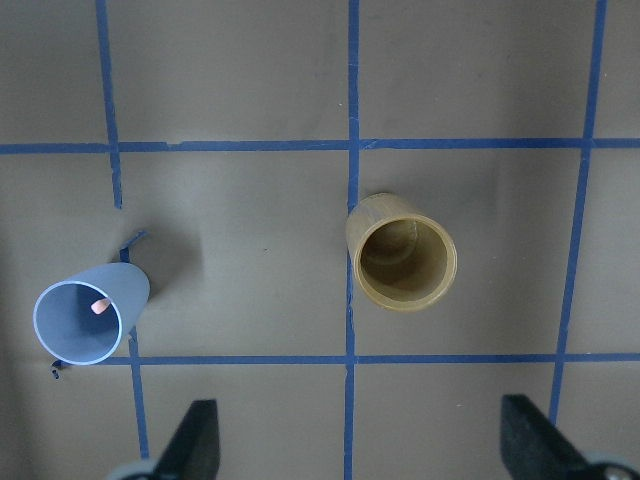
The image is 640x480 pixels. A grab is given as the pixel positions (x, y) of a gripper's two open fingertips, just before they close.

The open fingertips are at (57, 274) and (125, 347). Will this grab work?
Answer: Yes

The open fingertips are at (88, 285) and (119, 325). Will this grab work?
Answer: No

